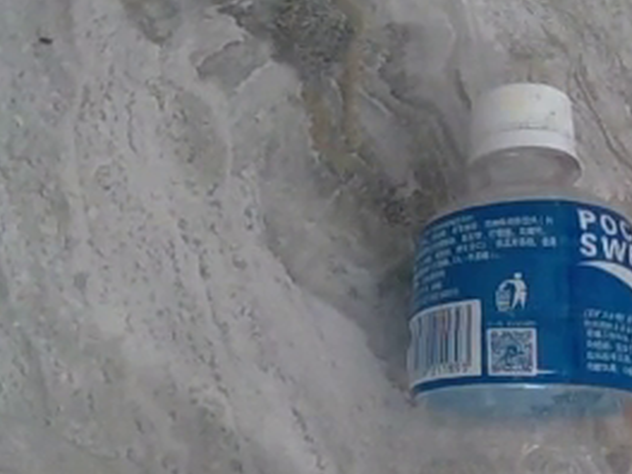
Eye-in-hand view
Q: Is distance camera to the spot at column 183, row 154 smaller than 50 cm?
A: yes
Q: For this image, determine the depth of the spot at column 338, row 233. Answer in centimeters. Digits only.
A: 27.7
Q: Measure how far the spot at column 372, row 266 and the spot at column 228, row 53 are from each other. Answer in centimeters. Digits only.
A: 7.5
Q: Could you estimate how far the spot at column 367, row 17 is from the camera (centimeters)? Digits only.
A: 30.3
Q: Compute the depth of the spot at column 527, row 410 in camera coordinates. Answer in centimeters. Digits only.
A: 23.0
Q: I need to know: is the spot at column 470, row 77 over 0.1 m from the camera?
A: yes
